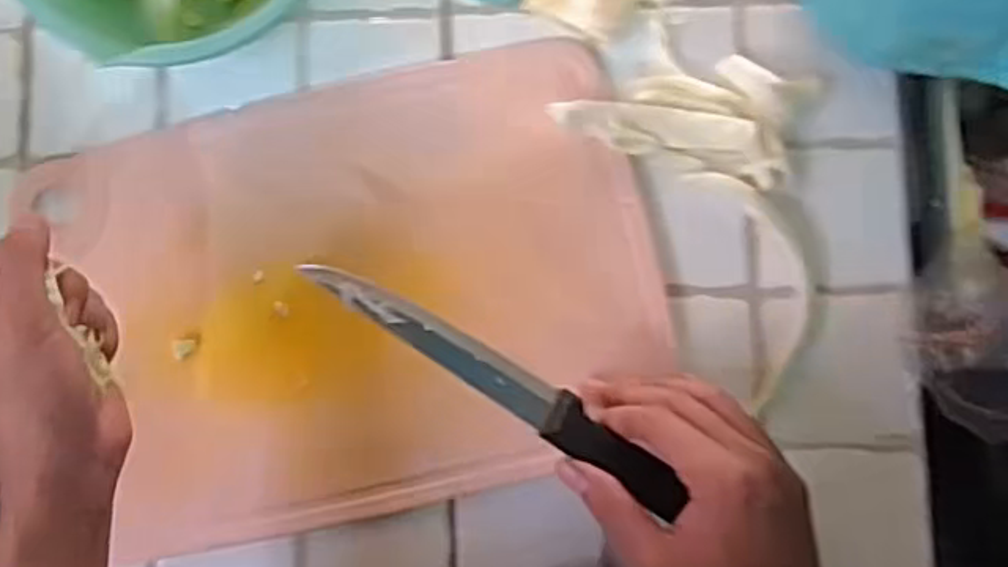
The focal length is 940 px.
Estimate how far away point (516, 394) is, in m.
0.44
